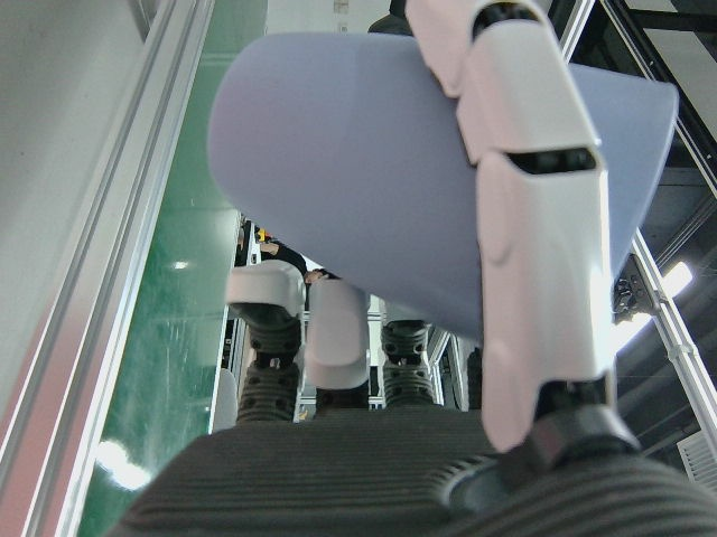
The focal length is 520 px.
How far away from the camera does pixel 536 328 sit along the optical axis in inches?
2.95

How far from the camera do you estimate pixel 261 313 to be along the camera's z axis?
16.1 cm

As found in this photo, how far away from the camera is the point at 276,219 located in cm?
14.5

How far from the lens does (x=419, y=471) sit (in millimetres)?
86

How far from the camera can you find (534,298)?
7.5cm

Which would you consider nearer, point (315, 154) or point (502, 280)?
point (502, 280)

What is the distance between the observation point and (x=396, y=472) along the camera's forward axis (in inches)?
3.38

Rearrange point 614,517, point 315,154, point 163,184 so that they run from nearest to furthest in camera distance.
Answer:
point 614,517, point 315,154, point 163,184

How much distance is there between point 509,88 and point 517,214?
2.1cm

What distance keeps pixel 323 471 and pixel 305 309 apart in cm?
10.8

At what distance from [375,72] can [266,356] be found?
0.10 metres

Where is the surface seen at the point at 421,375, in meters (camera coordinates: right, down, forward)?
(0.024, 0.040, 0.201)

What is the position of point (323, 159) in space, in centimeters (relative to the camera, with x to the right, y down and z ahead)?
(-0.8, -2.6, 12.0)

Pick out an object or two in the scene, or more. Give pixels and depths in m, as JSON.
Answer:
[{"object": "pale blue cup", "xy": [370, 179], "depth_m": 0.116}]

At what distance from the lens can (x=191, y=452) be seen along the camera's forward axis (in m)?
0.10

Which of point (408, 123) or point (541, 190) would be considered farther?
point (408, 123)

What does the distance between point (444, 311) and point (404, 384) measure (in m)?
0.08

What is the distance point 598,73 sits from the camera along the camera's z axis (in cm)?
10.6
